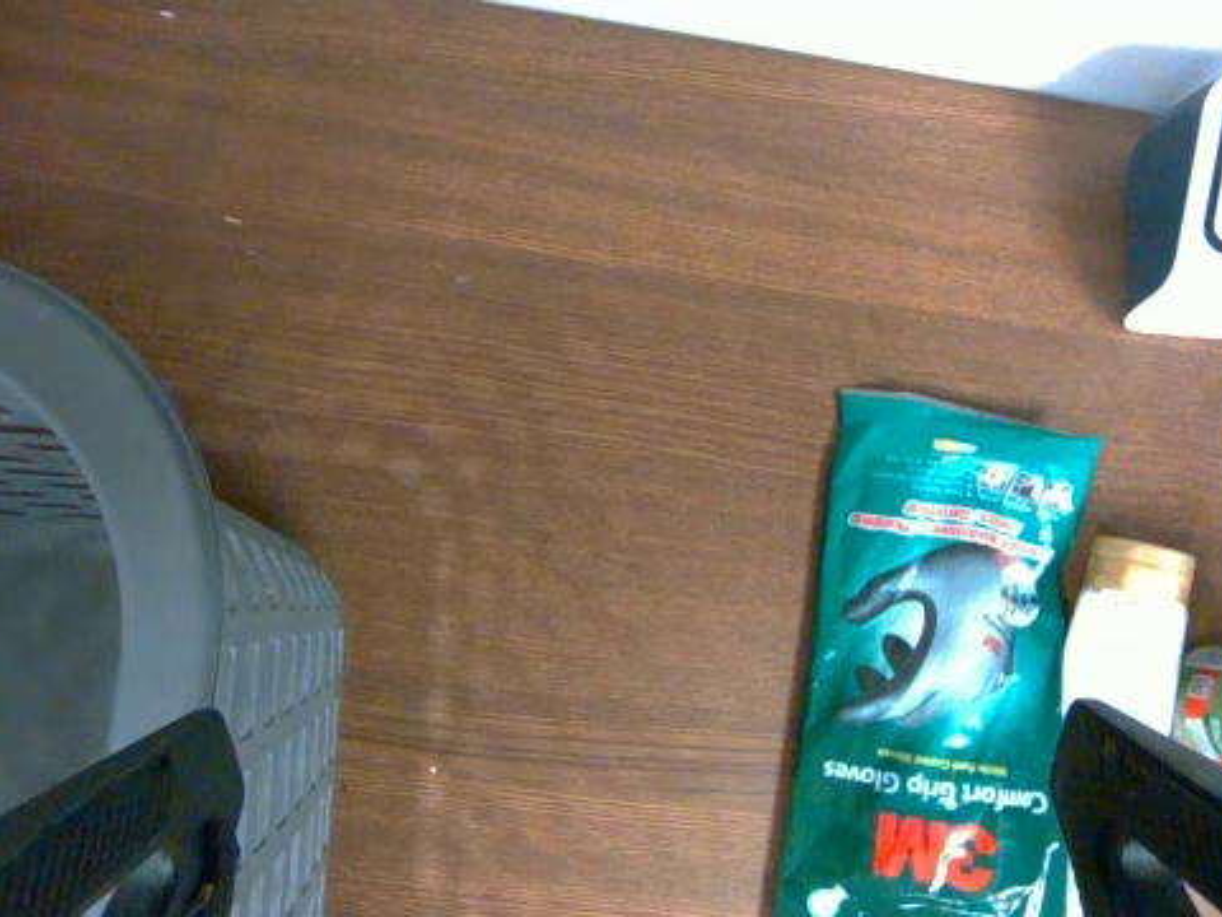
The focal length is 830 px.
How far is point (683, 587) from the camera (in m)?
0.437
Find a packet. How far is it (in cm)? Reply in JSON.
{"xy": [922, 836], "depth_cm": 40.3}
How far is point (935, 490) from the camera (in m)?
0.432
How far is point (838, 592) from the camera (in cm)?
43.4
